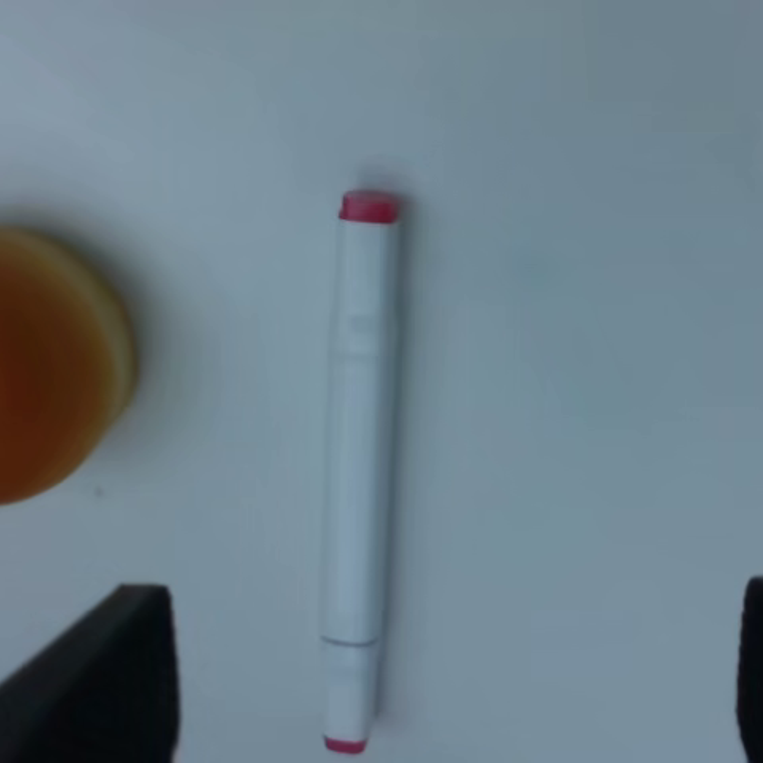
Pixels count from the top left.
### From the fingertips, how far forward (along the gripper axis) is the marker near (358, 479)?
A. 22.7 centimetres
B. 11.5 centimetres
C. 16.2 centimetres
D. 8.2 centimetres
B. 11.5 centimetres

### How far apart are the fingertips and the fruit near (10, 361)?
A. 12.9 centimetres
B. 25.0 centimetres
A. 12.9 centimetres

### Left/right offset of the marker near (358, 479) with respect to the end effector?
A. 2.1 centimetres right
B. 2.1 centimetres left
B. 2.1 centimetres left

